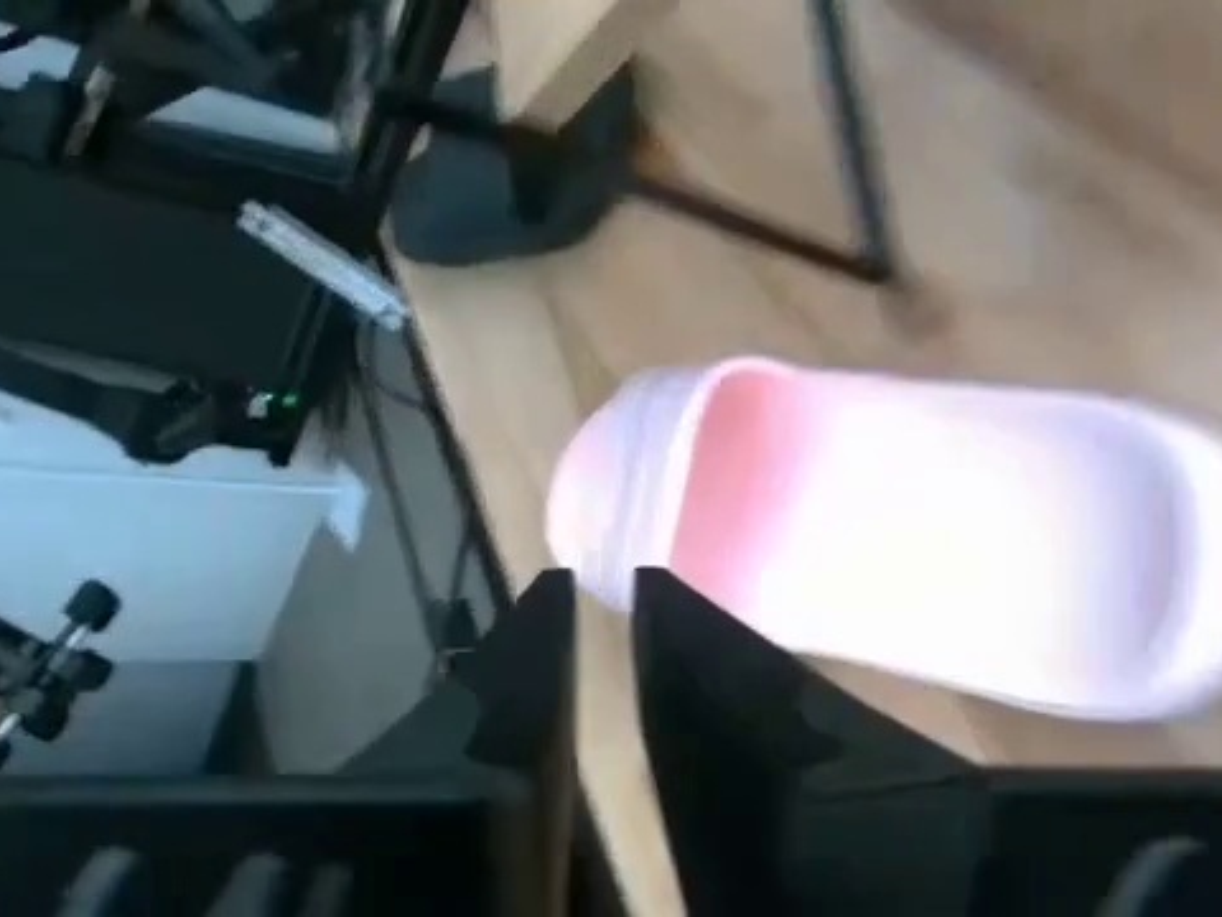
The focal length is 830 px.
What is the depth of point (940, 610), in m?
0.25
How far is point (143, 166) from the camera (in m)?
0.60
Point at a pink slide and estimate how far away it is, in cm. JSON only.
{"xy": [1011, 543], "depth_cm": 23.3}
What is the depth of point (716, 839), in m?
0.07
